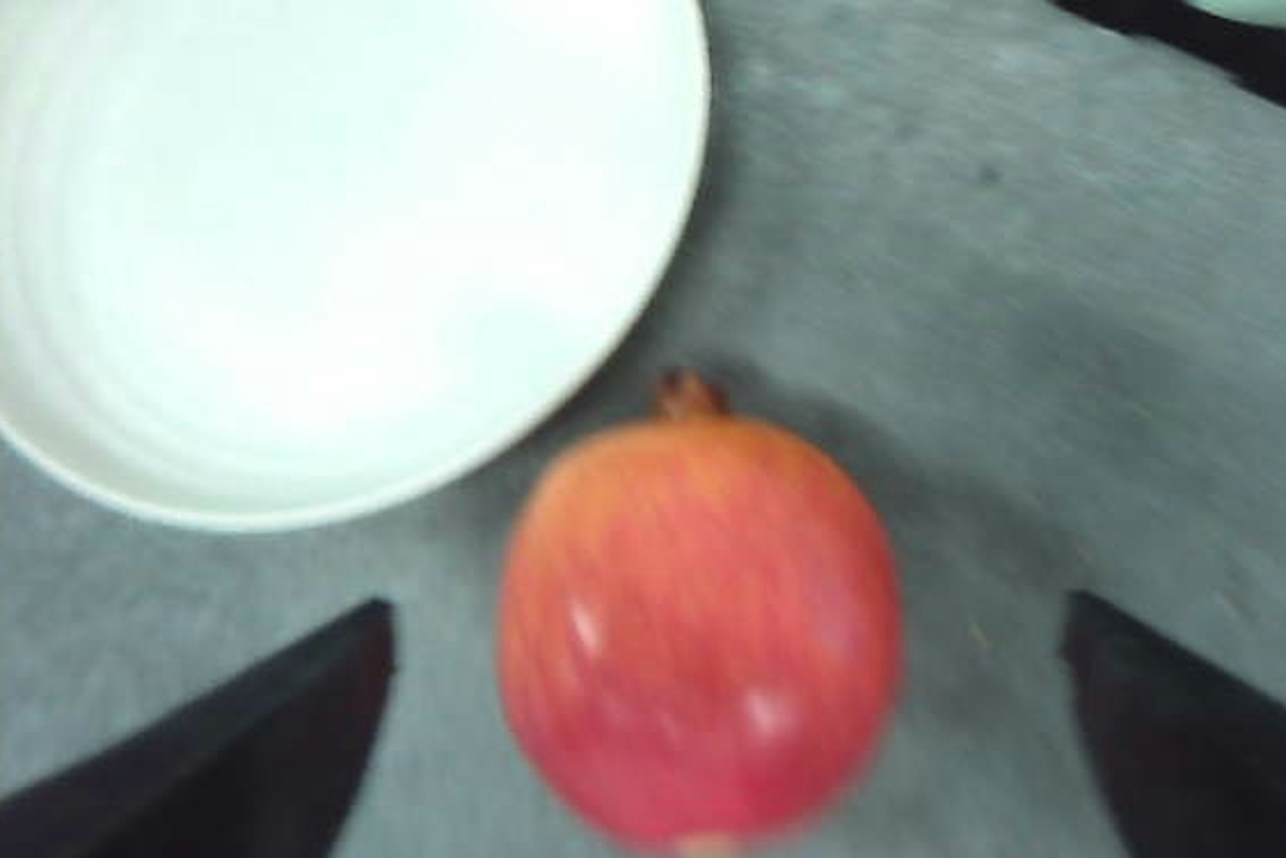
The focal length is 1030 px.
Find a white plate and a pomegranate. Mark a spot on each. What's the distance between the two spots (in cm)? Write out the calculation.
White plate: pixel (326, 156), depth ≈ 27.4 cm
Pomegranate: pixel (701, 625), depth ≈ 16.3 cm
Offset across the image ≈ 14.2 cm
Depth offset = 27.4 - 16.3 = 11.1 cm
Distance = √(offset across the image² + depth offset²) = √(14.2² + 11.1²) = 18.0 cm
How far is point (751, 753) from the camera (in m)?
0.162
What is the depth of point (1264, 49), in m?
0.243
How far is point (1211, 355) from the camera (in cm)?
23.9
